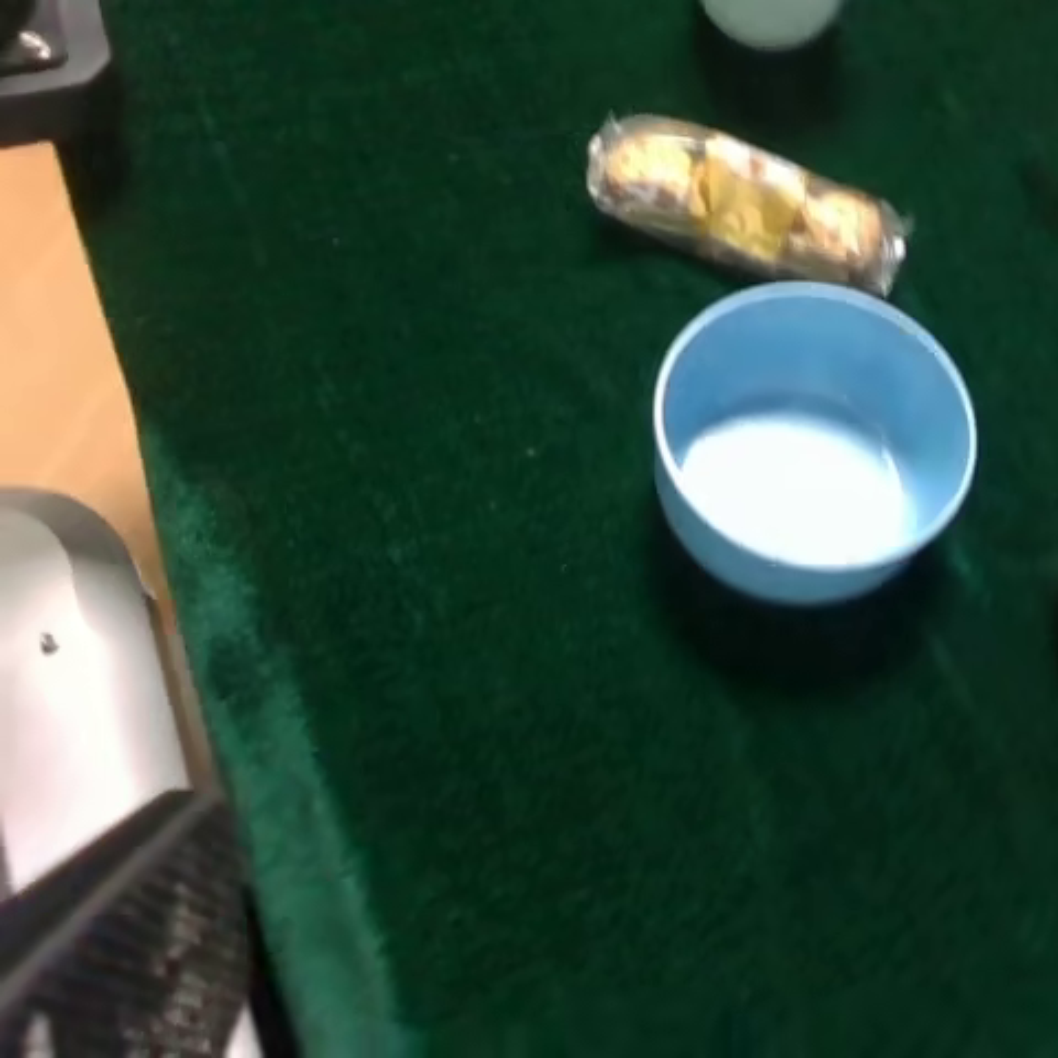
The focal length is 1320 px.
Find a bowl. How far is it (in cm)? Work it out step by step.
Location: (810, 413)
Opposite edges: (814, 283), (814, 602)
Apparent span = 602 - 283 = 319 px
Real span ≈ 11.8 cm
Depth = focal length * real span / apparent span = 1320 * 11.8 / 319 = 48.8 cm
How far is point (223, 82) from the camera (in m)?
0.560
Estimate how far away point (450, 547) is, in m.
0.484
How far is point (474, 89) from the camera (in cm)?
57.7
